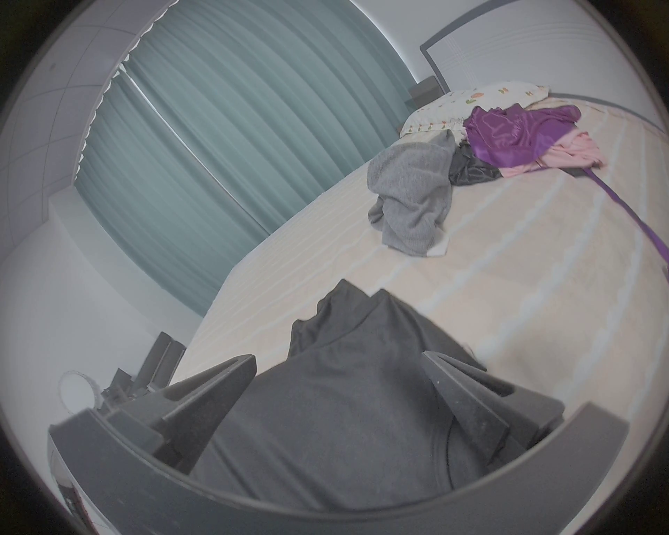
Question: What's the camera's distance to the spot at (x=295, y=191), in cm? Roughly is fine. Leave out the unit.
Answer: 136

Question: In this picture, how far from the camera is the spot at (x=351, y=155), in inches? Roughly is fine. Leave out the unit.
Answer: 49

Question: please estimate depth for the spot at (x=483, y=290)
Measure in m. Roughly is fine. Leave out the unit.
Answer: 0.16

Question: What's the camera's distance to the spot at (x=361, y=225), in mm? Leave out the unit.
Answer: 428

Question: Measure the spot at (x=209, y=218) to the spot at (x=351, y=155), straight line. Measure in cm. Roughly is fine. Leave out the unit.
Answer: 134

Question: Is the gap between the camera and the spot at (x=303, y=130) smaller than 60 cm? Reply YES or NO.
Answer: NO

